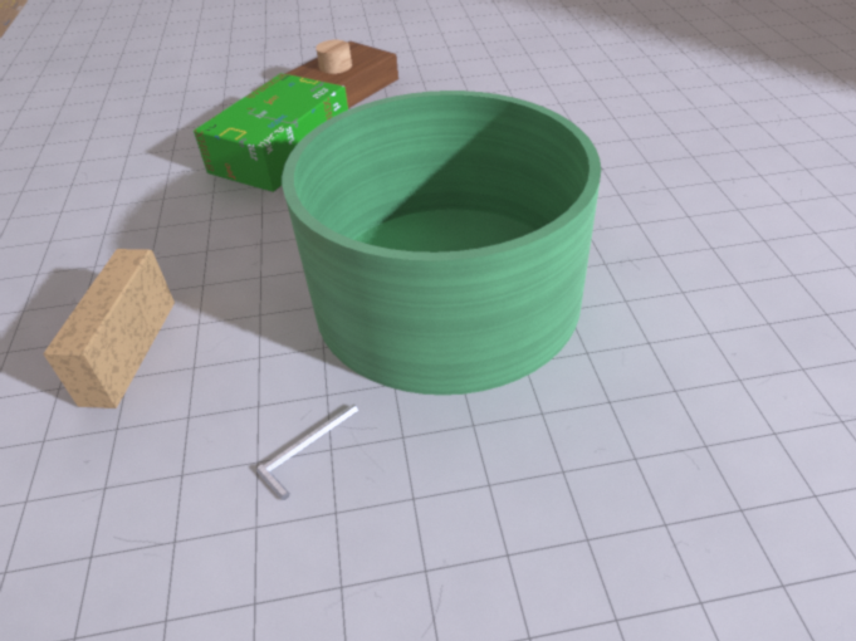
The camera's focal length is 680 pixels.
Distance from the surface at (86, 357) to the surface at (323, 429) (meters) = 0.086
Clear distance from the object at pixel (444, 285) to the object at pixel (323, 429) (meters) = 0.014
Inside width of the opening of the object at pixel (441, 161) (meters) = 0.108
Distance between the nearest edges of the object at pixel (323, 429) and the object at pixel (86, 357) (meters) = 0.066
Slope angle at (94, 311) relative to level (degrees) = 0
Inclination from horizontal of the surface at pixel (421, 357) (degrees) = 89
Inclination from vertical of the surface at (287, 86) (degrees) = 90
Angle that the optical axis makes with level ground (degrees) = 43
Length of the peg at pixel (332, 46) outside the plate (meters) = 0.012
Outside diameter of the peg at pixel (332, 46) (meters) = 0.020
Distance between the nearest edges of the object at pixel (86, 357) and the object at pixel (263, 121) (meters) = 0.090
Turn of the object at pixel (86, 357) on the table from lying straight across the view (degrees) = 84
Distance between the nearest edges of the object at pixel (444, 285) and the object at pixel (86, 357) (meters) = 0.062
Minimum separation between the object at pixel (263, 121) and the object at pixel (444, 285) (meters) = 0.066
